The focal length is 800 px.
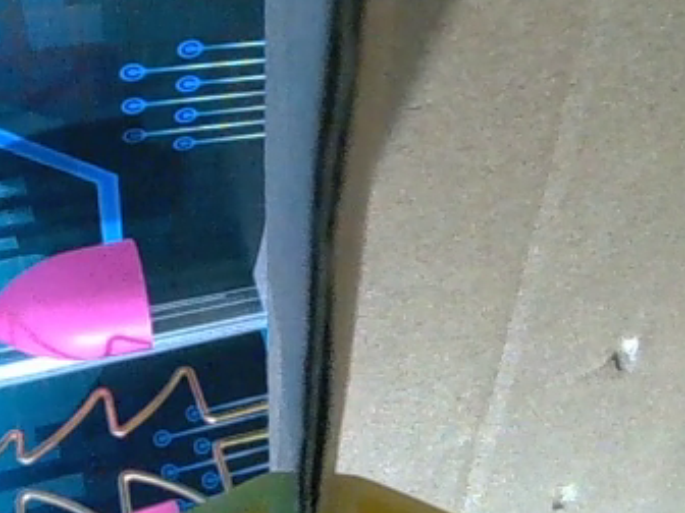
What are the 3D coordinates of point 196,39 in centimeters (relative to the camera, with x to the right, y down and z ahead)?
(-9.7, -14.4, 51.9)

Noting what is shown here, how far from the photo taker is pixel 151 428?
0.84 metres

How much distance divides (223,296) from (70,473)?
244 millimetres

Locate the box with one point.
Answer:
(628, 133)

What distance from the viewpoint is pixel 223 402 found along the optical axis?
2.872 feet

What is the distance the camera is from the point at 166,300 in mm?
870

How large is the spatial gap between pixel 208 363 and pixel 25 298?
379 millimetres

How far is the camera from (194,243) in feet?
2.53

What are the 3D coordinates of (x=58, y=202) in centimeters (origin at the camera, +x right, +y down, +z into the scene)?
(-23.3, -4.4, 64.1)

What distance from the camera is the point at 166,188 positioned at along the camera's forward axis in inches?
26.39

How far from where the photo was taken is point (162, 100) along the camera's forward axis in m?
0.57

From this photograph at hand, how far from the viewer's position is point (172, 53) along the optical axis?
1.721ft

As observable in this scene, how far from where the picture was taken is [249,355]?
905mm
